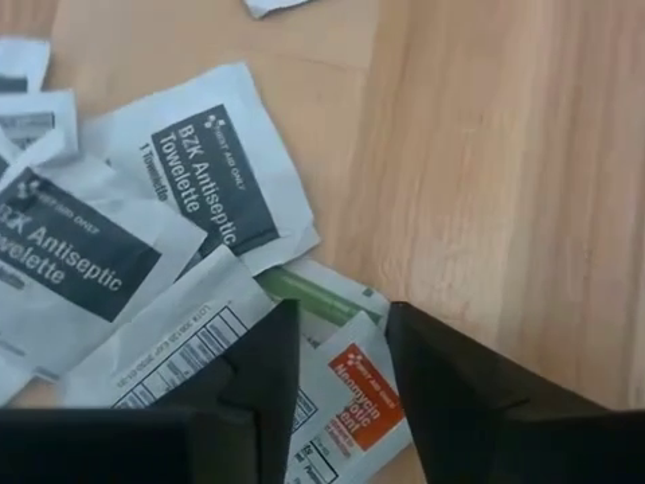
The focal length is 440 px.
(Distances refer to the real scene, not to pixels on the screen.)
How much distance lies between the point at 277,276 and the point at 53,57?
0.071 meters

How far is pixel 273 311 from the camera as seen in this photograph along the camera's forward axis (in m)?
0.094

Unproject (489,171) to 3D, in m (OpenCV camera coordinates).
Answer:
(0.036, -0.015, 0.095)

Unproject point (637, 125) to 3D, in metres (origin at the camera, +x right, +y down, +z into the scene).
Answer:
(0.068, -0.025, 0.096)

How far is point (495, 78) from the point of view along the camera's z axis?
0.097 metres

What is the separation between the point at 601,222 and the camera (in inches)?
3.71

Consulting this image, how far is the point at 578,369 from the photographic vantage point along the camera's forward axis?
92 millimetres

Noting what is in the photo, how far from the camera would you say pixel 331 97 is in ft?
0.319

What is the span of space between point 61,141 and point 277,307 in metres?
0.058

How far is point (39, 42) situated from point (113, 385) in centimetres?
7.8

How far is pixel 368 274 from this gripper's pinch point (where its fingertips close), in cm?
2.1

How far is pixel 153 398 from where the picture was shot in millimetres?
89

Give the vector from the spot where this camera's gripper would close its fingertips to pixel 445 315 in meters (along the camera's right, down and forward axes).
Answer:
(0.019, -0.004, -0.018)

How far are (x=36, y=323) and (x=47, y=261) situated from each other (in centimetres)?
1.3

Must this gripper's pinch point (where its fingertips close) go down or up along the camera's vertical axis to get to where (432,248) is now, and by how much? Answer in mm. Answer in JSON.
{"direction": "up", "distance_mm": 18}

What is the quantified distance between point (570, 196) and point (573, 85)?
25 millimetres

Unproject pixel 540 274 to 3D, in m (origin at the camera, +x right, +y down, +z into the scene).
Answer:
(0.045, 0.007, 0.092)

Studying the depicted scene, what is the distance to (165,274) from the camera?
9.1 centimetres

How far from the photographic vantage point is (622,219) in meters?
0.094

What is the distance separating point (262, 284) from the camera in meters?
0.092

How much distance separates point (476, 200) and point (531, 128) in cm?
2.0

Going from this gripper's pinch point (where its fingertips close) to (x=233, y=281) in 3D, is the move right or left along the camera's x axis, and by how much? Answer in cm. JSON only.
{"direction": "left", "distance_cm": 2.5}
